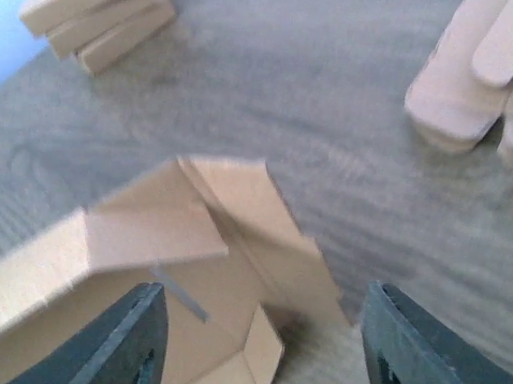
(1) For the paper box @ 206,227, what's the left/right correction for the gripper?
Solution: Left 0.019 m
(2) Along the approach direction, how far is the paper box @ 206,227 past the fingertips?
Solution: 0.044 m
